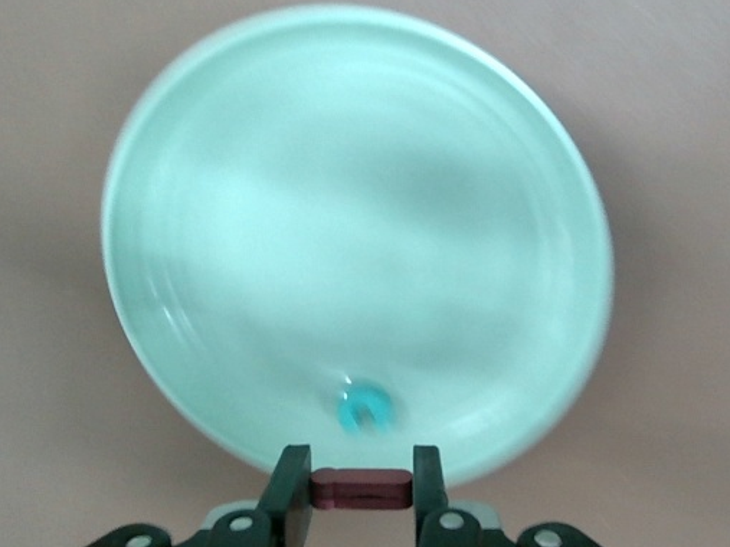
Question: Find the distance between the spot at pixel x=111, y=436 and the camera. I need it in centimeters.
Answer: It's roughly 29.5 centimeters from the lens.

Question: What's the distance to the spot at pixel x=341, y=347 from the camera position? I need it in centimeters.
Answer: Estimated at 24.7 centimeters.

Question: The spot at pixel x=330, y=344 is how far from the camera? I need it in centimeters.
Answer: Estimated at 24.7 centimeters.

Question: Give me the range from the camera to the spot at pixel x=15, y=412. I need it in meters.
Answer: 0.300 meters from the camera.

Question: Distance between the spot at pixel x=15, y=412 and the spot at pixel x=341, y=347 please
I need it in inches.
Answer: Just about 7.3 inches.

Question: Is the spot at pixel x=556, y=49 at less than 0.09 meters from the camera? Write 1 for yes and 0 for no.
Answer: 0

